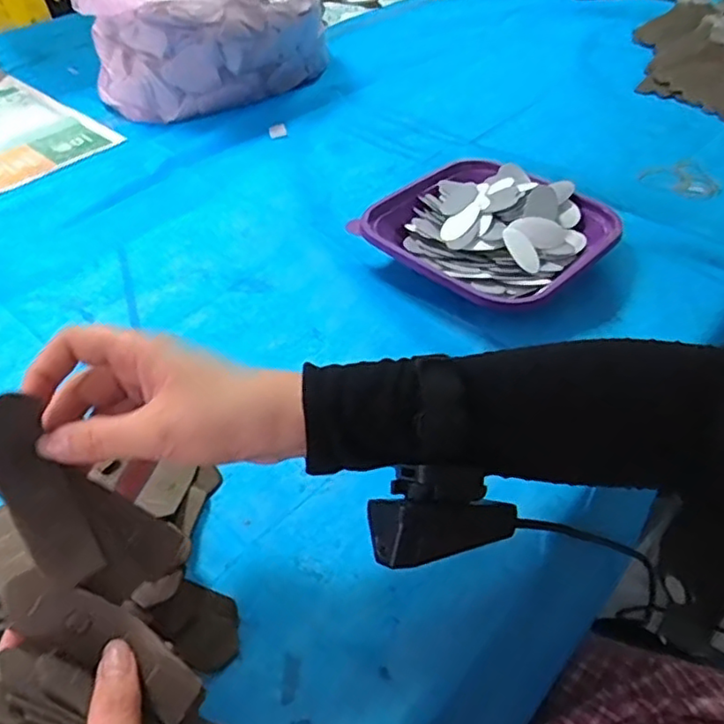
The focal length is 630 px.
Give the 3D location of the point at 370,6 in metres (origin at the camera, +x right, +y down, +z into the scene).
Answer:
(0.015, -0.608, 1.046)

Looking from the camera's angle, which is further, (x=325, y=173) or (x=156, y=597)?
(x=325, y=173)

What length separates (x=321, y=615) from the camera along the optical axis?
0.349m

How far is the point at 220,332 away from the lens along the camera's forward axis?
19.86 inches

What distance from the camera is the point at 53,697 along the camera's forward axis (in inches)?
10.52

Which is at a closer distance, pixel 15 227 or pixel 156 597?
pixel 156 597

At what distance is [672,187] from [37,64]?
897mm

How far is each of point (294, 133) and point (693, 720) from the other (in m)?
0.654

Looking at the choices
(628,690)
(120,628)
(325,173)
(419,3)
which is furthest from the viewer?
(419,3)

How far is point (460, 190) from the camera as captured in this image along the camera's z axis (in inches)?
22.90

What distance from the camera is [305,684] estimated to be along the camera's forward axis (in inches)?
12.80

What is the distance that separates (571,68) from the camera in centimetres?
86.9

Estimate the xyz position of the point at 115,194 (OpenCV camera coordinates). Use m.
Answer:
(-0.253, -0.173, 0.639)

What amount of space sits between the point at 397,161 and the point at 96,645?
21.90 inches

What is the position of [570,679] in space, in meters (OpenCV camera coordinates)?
(0.166, 0.253, 0.513)

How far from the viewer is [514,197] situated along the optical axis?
21.50 inches

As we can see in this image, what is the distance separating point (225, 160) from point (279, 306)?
0.819ft

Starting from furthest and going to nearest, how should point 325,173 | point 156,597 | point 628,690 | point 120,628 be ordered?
point 325,173 → point 628,690 → point 156,597 → point 120,628

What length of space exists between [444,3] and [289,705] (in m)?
1.115

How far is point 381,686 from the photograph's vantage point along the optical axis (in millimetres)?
323

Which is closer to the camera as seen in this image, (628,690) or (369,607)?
(369,607)

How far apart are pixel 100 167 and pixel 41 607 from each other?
1.726 ft

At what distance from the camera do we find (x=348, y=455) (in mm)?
304
